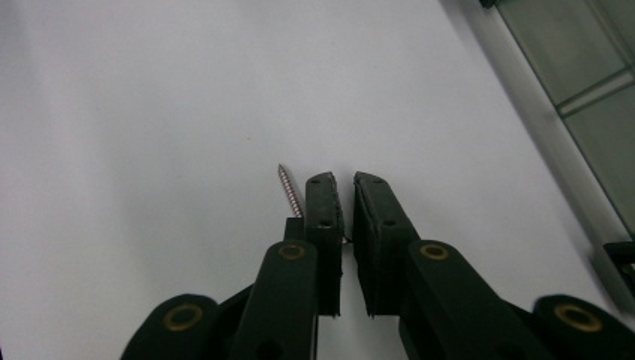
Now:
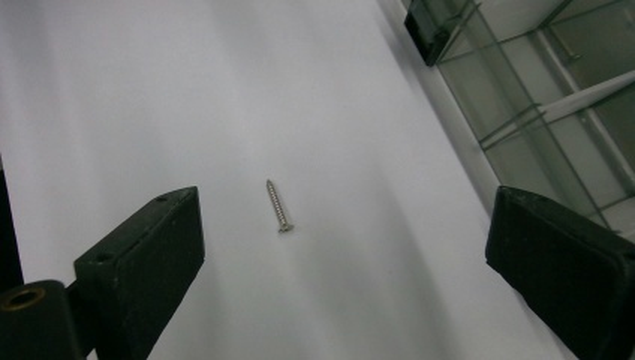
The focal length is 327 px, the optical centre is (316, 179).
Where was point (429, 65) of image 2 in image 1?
[485, 6]
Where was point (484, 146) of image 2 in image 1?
[563, 112]
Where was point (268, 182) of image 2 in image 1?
[280, 168]
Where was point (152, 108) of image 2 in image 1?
[130, 78]
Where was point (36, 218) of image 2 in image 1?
out of view
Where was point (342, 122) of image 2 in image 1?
[371, 86]
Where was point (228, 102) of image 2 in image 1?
[225, 66]
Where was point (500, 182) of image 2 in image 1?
[586, 159]
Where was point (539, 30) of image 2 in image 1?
out of view
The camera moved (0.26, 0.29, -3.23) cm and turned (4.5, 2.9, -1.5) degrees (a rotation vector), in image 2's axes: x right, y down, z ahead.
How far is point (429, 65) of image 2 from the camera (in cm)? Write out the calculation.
Match in image 1: (485, 6)
Lens distortion: small
With the camera's turn undone = (485, 6) rotated by (-4.5, -2.9, 1.5) degrees = (463, 45)
Shift in x = 463 − 429 = 34 px
Pixels from centre = 463 − 316 = 147 px
Depth = (focal length × move right − pixels from centre × move ahead) / shift = (327 × 0.26 − 147 × (-3.23)) / 34 = (85.02 − (-474.81)) / 34 = 559.83 / 34 = 16.5 cm
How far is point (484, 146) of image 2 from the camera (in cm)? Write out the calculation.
Match in image 1: (563, 112)
Lens distortion: small
With the camera's turn undone = (563, 112) rotated by (-4.5, -2.9, 1.5) degrees = (536, 146)
Shift in x = 536 − 484 = 52 px
Pixels from centre = 536 − 316 = 220 px
Depth = (focal length × move right − pixels from centre × move ahead) / shift = (327 × 0.26 − 220 × (-3.23)) / 52 = (85.02 − (-710.6)) / 52 = 795.62 / 52 = 15.3 cm
